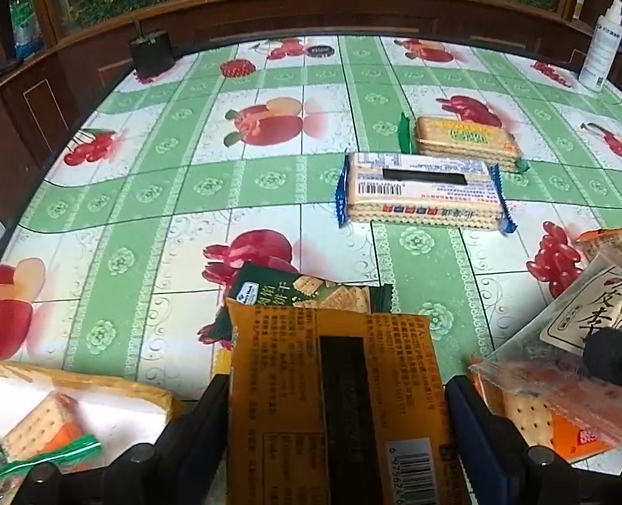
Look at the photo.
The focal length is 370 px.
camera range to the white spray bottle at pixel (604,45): 35.4 cm
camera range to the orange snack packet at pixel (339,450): 8.8 cm
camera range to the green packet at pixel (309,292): 19.7 cm
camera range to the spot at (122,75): 43.7 cm
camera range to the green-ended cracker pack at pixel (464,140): 26.6 cm
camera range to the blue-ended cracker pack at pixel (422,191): 22.7 cm
